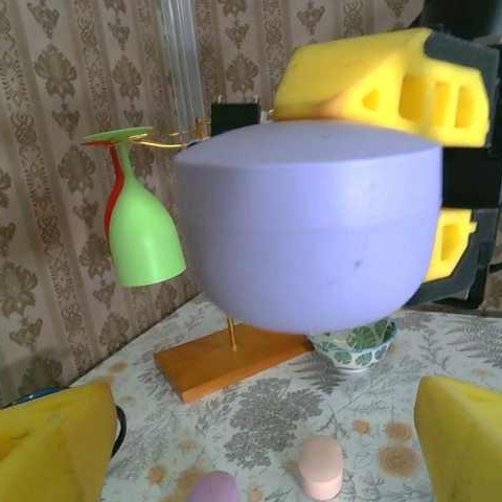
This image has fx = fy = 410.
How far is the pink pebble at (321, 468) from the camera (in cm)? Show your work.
Real size ≈ 4.0 cm
Edge pixels: (298, 468), (343, 468)
Size in pixels = 343 − 298 = 45 px
Distance = focal length × real size / size in pixels = 410 × 4.0 / 45 = 36.4 cm
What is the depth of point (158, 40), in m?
0.757
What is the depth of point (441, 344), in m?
0.586
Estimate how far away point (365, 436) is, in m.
0.431
